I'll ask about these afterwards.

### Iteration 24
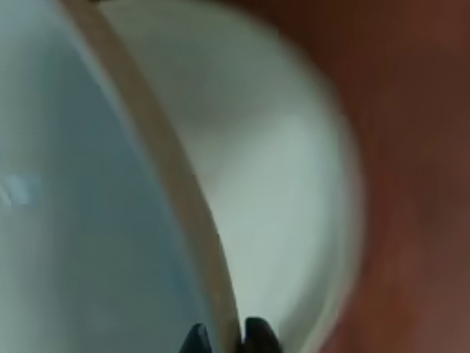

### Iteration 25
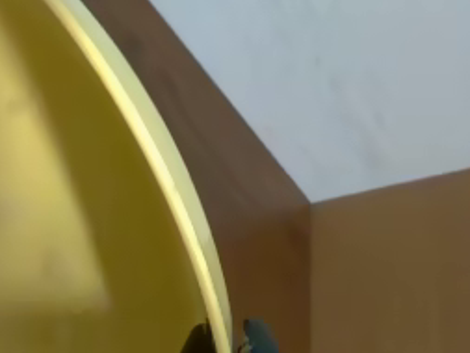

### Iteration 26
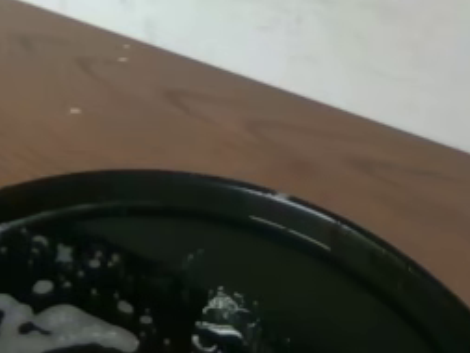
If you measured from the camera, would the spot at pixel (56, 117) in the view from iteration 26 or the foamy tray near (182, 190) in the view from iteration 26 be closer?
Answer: foamy tray near (182, 190) in the view from iteration 26
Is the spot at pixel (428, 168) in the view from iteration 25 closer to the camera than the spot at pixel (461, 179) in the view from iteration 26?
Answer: No.
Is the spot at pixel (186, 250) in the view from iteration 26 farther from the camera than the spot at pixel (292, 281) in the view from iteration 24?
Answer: Yes.
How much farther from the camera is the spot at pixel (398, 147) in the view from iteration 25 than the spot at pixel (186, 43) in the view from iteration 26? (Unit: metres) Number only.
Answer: 0.168
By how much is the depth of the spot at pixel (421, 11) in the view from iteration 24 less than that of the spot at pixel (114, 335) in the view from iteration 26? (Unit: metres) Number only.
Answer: 0.084
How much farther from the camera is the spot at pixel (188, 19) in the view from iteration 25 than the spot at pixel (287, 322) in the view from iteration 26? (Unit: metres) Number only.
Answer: 0.334
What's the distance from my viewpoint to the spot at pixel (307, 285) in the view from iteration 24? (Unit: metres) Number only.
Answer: 0.244
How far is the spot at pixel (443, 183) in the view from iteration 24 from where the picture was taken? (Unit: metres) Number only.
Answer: 0.232
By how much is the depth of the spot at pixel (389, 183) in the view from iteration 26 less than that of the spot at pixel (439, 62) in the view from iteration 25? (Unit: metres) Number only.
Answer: 0.200
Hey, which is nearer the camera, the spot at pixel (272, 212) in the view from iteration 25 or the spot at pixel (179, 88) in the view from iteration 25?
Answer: spot at pixel (179, 88) in the view from iteration 25
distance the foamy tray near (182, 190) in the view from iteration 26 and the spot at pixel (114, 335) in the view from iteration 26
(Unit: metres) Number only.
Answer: 0.135
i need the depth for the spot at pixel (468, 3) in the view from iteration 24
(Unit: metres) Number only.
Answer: 0.229
